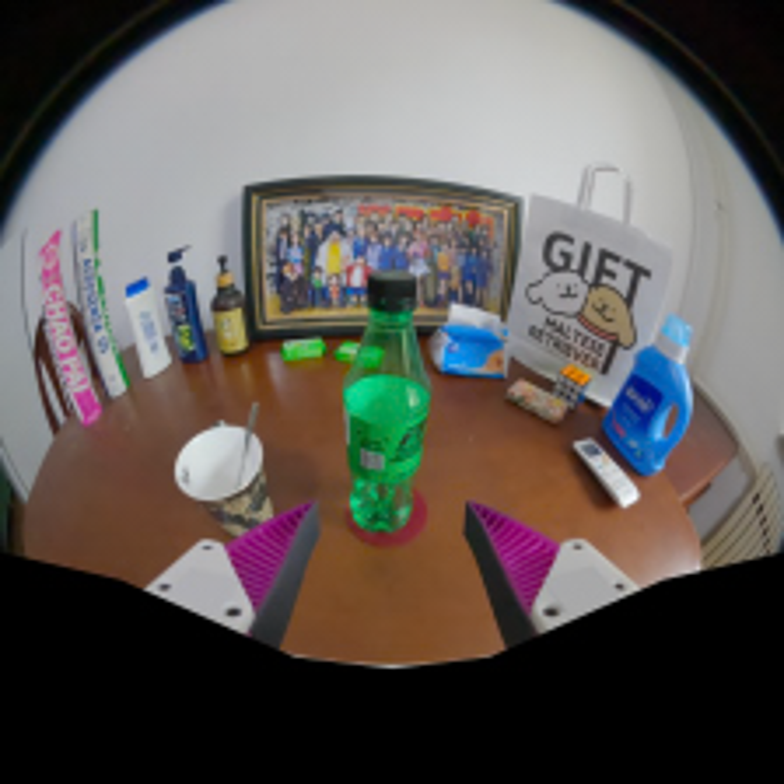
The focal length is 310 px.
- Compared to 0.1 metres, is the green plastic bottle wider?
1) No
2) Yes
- 1)
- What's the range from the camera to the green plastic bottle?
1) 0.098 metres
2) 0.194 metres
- 2)
